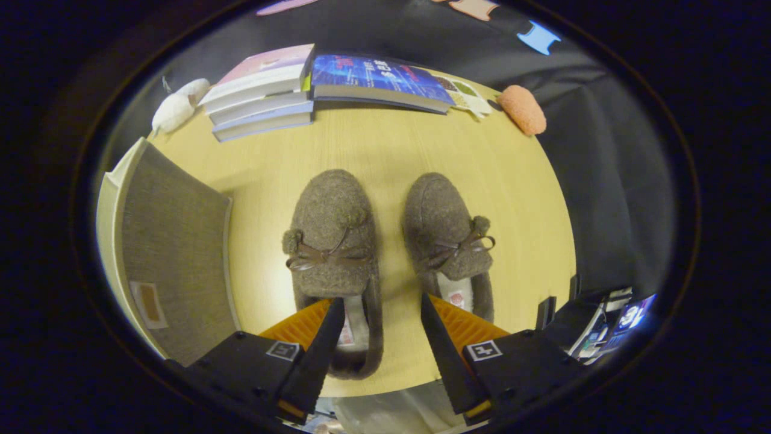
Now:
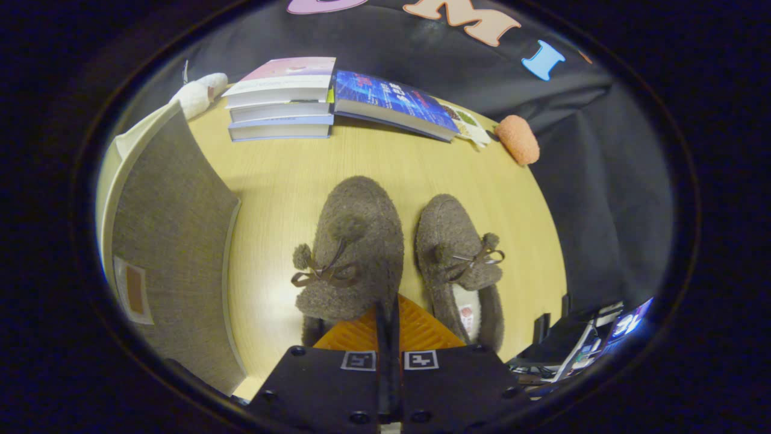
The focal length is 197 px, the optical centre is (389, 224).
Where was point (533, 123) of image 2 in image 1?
[539, 94]
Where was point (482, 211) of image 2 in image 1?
[482, 186]
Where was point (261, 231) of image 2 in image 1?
[254, 225]
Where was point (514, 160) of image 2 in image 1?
[519, 129]
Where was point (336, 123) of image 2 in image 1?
[317, 108]
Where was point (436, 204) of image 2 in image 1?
[421, 185]
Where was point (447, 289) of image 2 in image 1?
[431, 277]
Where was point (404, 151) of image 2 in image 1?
[393, 128]
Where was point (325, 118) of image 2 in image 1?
[304, 106]
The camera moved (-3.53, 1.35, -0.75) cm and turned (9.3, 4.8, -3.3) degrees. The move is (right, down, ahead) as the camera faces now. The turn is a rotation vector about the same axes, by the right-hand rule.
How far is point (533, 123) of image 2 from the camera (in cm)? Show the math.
In image 1: (539, 94)
Lens distortion: too large to triangulate
Estimated depth ≈ 64.9 cm
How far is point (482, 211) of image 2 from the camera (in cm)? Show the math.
In image 1: (482, 186)
Lens distortion: too large to triangulate
Estimated depth ≈ 32.0 cm
